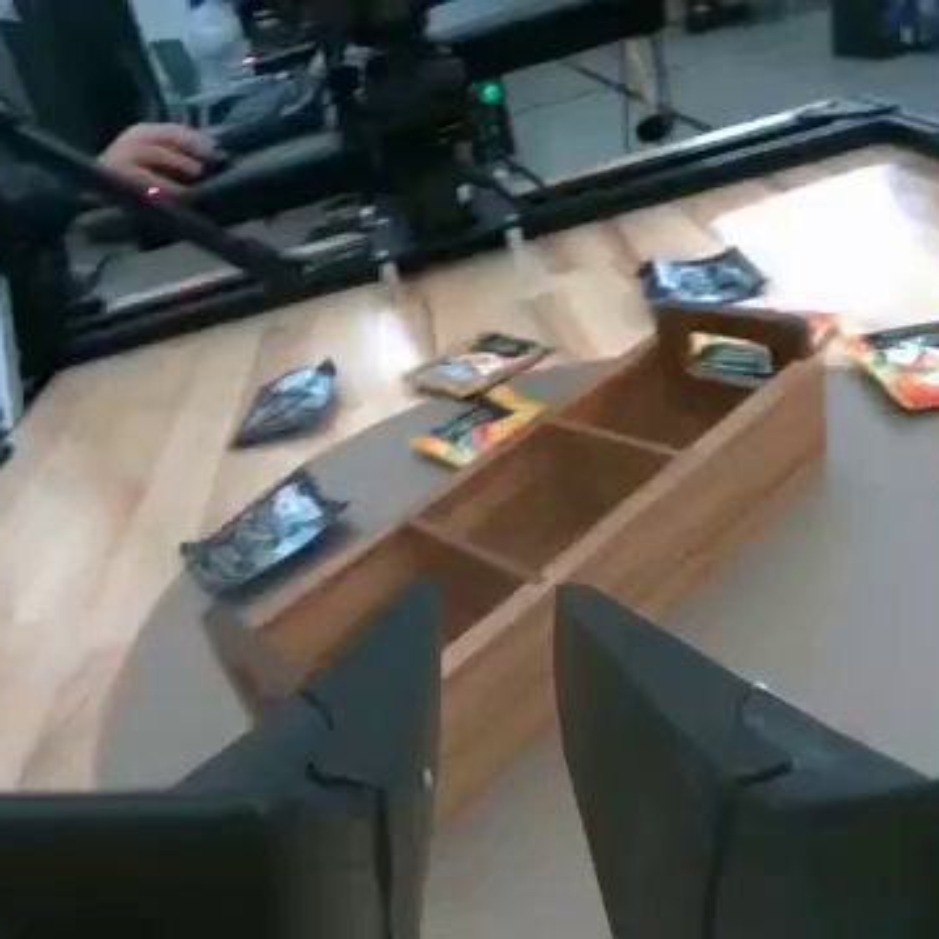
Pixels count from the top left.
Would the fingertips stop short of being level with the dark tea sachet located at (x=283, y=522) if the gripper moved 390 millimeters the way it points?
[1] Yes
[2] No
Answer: 2
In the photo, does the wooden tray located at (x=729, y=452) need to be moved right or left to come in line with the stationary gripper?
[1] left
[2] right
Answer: 1
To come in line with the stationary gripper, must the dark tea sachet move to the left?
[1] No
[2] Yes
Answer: 1
